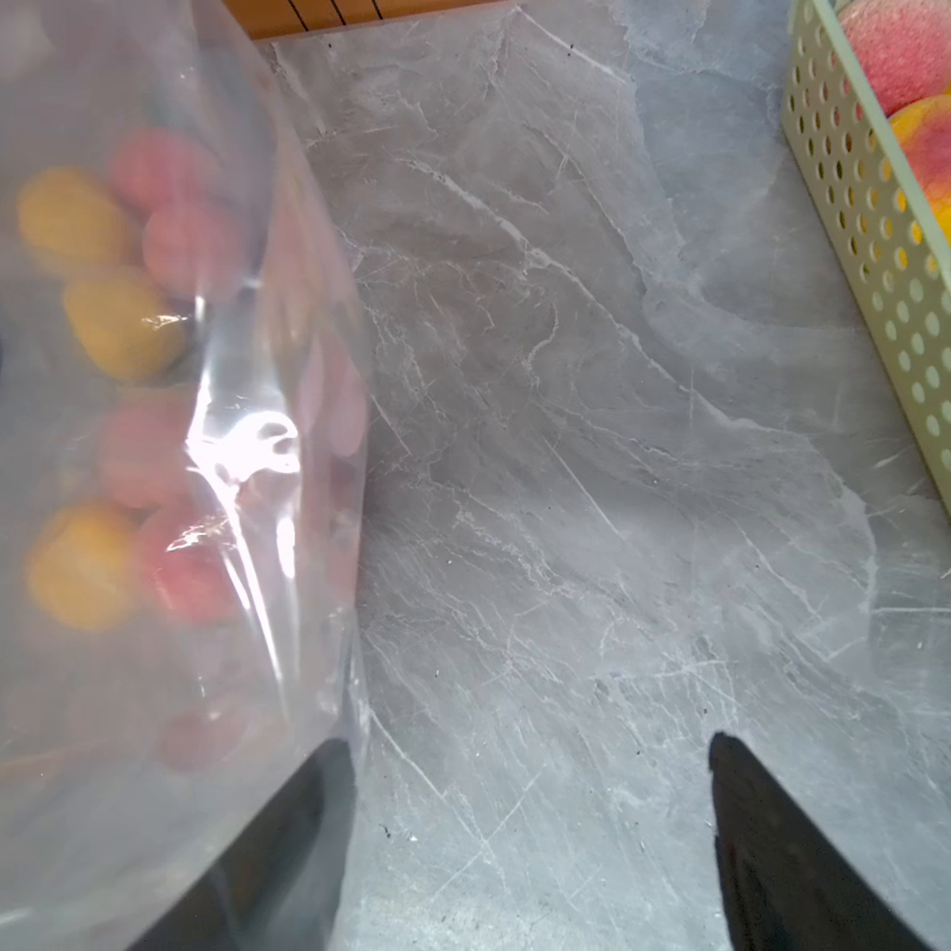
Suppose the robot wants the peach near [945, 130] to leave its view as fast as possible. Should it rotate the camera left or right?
Left.
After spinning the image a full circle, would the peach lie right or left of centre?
Right.
